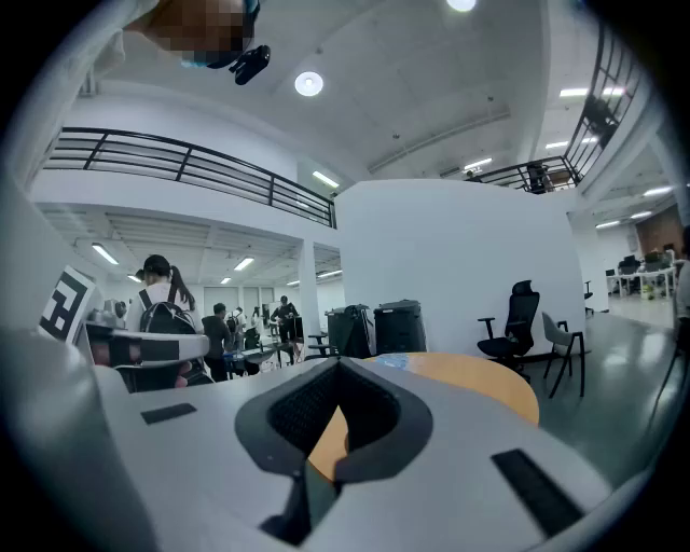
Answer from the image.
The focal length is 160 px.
The z-distance from the camera to pixel (323, 254) is 14.2ft.
The table at (474, 383) sits 1.6ft from the camera.
The distance from the camera to pixel (394, 217) comes out to 8.6ft.
Of pixel (320, 239) and pixel (415, 192), the more distant from the viewpoint is pixel (320, 239).
Measured from the camera, pixel (254, 216) is 6.9ft away.
In the real scene, the table at (474, 383) and pixel (415, 192) are separated by 8.9ft, point to point.
